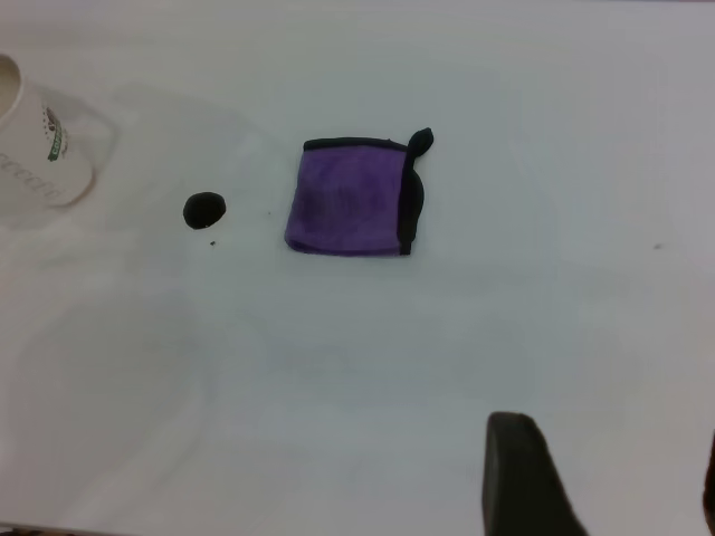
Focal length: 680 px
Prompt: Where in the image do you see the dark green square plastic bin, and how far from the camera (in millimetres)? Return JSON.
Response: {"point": null, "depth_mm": null}

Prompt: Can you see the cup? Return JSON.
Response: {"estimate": true}

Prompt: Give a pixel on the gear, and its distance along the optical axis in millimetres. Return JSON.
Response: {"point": null, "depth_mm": null}

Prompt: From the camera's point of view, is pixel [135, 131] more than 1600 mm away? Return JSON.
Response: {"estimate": false}

